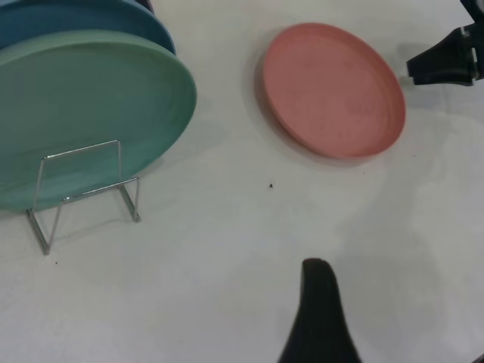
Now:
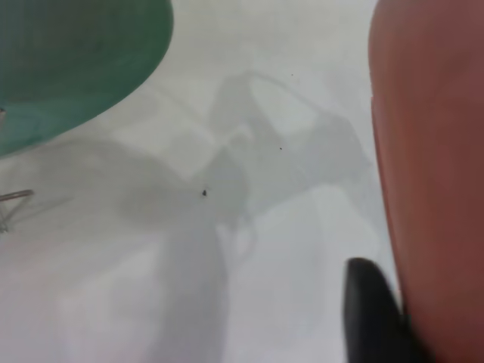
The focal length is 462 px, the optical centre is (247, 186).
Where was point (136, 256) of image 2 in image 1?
[224, 236]
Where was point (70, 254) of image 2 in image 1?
[180, 237]
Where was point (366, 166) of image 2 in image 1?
[424, 150]
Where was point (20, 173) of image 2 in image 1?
[144, 191]
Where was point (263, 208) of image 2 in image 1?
[322, 195]
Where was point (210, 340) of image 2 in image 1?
[289, 292]
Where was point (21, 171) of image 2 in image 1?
[144, 189]
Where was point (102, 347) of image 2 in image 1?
[208, 295]
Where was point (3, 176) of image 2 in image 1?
[134, 194]
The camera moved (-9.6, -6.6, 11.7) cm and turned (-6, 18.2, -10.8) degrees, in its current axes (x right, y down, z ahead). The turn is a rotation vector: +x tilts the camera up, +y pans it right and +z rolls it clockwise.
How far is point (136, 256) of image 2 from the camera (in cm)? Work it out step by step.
In image 1: (224, 236)
Lens distortion: small
Corrected for the turn = (224, 236) rotated by (6, -18.2, 10.8) degrees = (65, 169)
Shift in y = 169 − 256 = -87 px
Pixels from centre = 169 − 186 = -17 px
Depth = (focal length × move down − pixels from centre × move ahead) ÷ shift = (462 × (-6.6) − (-17) × 11.7) ÷ (-87) = (-3049.2 − (-198.9)) ÷ (-87) = -2850.3 ÷ (-87) = 32.8 cm
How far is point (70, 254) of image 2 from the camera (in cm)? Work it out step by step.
In image 1: (180, 237)
Lens distortion: small
Corrected for the turn = (180, 237) rotated by (6, -18.2, 10.8) degrees = (14, 161)
Shift in y = 161 − 254 = -93 px
Pixels from centre = 161 − 186 = -25 px
Depth = (focal length × move down − pixels from centre × move ahead) ÷ shift = (462 × (-6.6) − (-25) × 11.7) ÷ (-93) = (-3049.2 − (-292.5)) ÷ (-93) = -2756.7 ÷ (-93) = 29.6 cm
